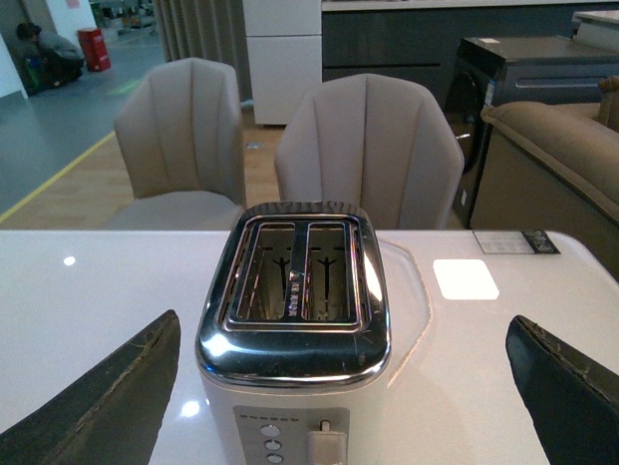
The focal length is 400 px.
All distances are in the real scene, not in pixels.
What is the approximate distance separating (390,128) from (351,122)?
10.6cm

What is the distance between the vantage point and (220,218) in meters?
1.292

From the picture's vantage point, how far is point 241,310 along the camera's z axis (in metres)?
0.323

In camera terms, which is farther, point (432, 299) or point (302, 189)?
point (302, 189)

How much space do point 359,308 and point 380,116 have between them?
0.845 m

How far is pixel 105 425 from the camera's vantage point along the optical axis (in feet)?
0.225

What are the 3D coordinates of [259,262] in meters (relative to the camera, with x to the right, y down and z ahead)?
(-0.048, 0.029, 0.385)

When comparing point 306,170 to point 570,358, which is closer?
point 570,358

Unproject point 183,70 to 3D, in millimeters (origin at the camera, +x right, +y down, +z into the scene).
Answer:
(-423, -546, 1339)

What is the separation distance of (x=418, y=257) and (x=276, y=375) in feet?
1.558

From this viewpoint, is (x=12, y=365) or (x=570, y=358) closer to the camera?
(x=570, y=358)

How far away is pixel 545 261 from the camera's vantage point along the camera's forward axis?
0.678 m

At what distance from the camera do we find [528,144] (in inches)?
55.29

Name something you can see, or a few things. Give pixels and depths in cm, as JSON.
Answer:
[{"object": "toaster", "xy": [294, 293], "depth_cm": 33.4}]

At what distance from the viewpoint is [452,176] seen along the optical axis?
40.30 inches

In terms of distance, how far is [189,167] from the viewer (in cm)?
145.4

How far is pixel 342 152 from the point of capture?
1.090 meters

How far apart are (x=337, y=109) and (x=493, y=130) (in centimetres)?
99.7
